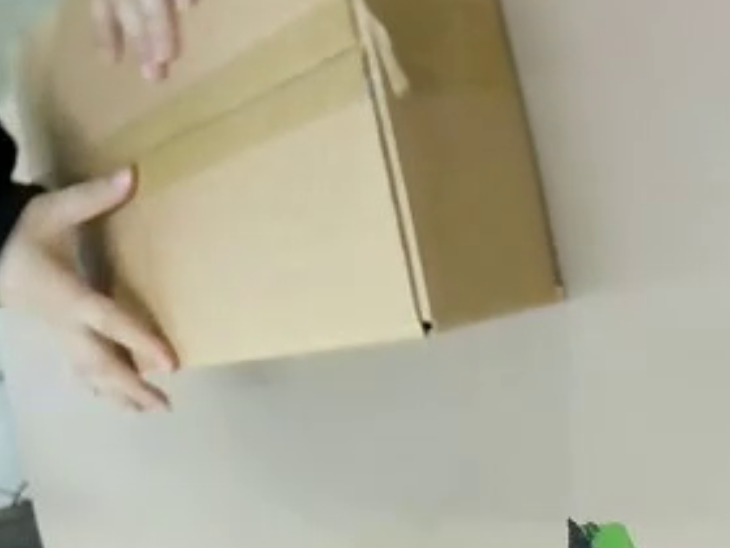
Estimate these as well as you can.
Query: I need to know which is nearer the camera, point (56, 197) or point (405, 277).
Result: point (405, 277)
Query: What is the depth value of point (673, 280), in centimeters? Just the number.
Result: 41.2
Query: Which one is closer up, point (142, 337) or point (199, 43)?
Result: point (199, 43)
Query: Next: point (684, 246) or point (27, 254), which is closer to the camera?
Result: point (684, 246)
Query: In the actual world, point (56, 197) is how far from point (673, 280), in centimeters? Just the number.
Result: 35.2
